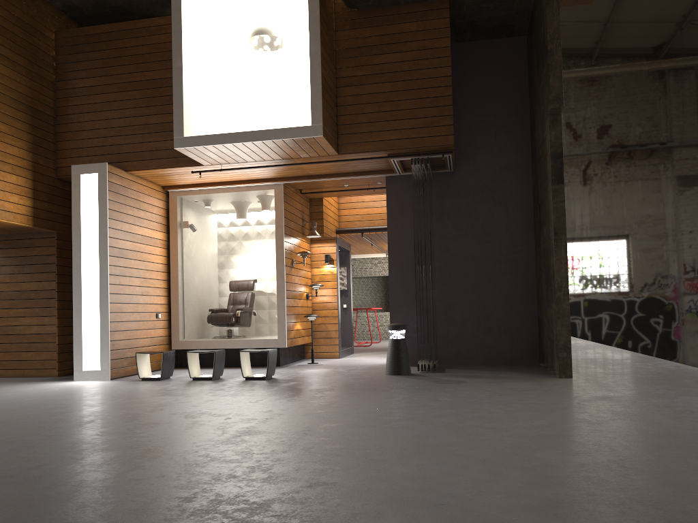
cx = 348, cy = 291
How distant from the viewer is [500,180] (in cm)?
936

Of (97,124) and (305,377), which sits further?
(97,124)

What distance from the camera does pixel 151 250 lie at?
382 inches

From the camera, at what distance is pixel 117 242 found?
8758 millimetres

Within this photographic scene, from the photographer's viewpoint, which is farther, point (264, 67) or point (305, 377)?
point (264, 67)

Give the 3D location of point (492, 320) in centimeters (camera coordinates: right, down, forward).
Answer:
(221, 44, 932)

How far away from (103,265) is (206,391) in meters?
2.88

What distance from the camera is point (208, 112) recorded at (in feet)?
28.4

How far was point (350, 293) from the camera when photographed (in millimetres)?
12680

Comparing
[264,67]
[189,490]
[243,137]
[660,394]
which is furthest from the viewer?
[264,67]

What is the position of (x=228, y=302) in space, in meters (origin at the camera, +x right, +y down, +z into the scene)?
(-2.27, 0.21, 11.33)

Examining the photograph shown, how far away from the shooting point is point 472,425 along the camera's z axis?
14.5 ft

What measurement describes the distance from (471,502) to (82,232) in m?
7.58

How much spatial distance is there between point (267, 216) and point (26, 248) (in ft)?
13.8

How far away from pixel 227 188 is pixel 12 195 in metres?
3.16

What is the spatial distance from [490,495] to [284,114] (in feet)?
25.6

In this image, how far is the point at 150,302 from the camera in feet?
31.5

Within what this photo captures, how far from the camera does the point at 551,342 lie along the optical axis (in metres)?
7.74

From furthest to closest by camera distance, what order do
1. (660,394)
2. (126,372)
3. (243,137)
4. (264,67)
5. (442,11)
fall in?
1. (264,67)
2. (126,372)
3. (442,11)
4. (243,137)
5. (660,394)

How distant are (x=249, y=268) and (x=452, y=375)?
17.4ft

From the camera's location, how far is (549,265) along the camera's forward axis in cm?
774

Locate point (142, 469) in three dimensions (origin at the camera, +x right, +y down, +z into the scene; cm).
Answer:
(-115, 100, 338)
